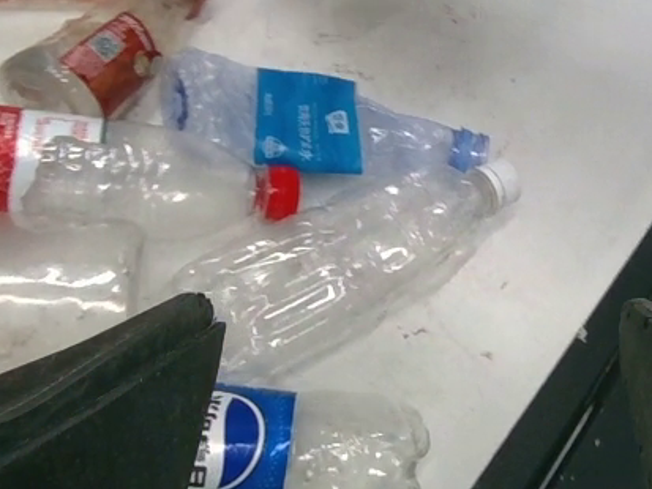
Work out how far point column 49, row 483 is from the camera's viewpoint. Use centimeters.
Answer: 9.4 cm
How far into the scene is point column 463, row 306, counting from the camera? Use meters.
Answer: 0.418 m
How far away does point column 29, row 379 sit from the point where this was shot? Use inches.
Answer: 4.1 in
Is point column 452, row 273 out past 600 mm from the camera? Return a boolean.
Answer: false
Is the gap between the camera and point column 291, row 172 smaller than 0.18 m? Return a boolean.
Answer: false
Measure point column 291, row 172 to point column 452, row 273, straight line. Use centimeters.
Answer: 12.0 cm
